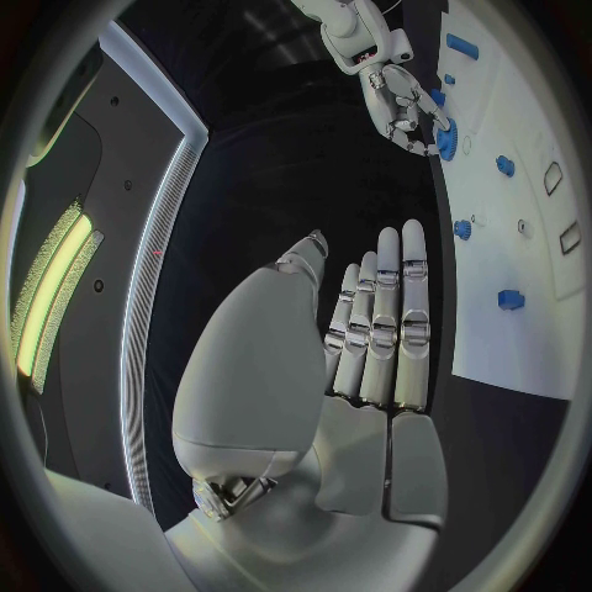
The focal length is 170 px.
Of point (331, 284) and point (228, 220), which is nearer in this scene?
point (331, 284)

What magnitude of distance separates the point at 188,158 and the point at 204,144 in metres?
0.197

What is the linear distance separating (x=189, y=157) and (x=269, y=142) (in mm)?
774

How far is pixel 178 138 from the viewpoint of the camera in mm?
930

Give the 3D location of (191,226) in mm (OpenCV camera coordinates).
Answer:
(-685, -363, 918)

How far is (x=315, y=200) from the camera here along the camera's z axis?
26.74 inches

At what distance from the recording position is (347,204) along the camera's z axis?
633mm

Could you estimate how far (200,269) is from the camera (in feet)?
2.688

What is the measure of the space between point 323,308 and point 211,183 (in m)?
0.993

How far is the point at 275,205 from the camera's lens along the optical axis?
736 millimetres

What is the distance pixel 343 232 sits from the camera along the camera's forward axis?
619mm

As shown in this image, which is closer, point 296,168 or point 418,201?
point 418,201

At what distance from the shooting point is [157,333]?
865 millimetres

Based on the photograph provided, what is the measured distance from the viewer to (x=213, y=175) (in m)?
0.948

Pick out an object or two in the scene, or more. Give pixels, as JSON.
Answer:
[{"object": "gear", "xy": [447, 139]}]

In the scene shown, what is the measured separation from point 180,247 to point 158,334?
48.6 cm

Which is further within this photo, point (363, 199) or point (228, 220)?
point (228, 220)

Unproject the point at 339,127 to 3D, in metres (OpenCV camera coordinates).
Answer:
(0.228, -0.732, 0.711)
